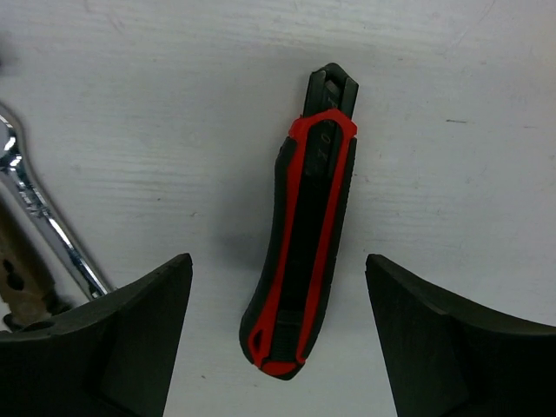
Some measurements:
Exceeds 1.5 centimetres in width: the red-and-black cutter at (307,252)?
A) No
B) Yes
B)
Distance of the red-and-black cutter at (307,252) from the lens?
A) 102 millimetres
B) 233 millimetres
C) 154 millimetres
C)
